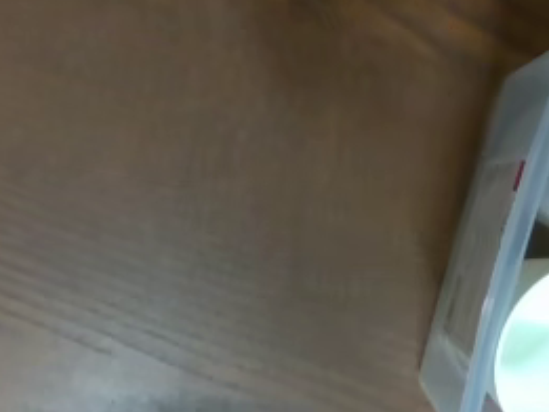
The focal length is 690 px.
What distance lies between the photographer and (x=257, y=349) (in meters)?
0.327

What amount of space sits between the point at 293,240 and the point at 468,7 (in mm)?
138

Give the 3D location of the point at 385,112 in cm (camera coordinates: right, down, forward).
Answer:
(5.3, -4.4, 32.7)

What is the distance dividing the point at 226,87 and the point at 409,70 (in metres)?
0.086

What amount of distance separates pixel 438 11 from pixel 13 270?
23.0 cm

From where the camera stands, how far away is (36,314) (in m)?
0.320

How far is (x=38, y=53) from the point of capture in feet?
1.036

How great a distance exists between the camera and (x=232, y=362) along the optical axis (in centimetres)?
32.6

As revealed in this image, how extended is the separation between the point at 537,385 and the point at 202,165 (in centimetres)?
17.4

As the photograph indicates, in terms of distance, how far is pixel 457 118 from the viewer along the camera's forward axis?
329 mm

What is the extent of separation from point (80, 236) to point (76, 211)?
0.038ft

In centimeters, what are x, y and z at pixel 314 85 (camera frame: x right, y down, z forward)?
(1.9, -5.5, 32.4)

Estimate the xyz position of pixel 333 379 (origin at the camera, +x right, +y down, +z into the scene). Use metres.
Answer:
(0.029, 0.086, 0.330)

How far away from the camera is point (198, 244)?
32.4 cm

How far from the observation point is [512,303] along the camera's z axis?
247mm

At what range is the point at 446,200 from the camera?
33.0 cm

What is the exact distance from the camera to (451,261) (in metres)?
0.317

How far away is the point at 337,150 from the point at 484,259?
0.321 feet
